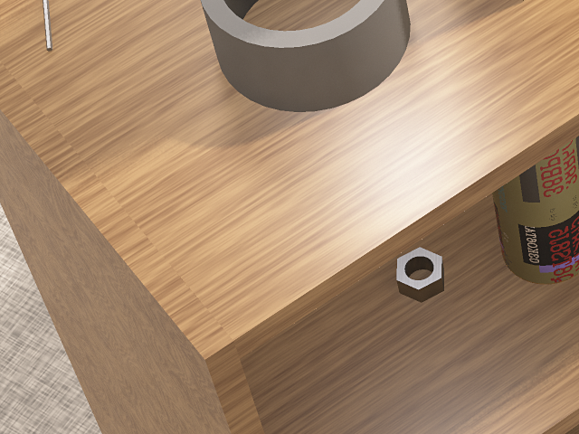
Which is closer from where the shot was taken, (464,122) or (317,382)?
(464,122)

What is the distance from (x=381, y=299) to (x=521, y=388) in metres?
0.102

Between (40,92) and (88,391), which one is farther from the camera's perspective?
(88,391)

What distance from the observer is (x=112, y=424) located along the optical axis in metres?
1.476

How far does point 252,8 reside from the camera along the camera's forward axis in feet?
3.823

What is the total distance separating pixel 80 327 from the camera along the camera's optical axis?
1348 mm

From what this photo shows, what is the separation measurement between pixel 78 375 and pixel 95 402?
0.020 m

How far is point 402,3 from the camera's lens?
43.92 inches

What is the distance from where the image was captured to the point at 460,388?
1.303m

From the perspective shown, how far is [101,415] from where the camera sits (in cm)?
149.9

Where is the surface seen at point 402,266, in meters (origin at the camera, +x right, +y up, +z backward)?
(0.064, -0.028, -1.341)

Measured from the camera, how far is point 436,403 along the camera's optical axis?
51.17 inches

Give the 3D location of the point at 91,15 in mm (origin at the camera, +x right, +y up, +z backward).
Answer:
(-99, 101, -1180)

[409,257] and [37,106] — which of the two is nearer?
[37,106]

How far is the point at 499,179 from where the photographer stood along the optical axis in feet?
3.579

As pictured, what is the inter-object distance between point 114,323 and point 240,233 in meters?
0.162

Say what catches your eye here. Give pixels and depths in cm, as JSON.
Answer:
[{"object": "nut", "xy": [415, 264], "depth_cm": 134.9}]

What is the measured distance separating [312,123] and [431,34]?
75 mm
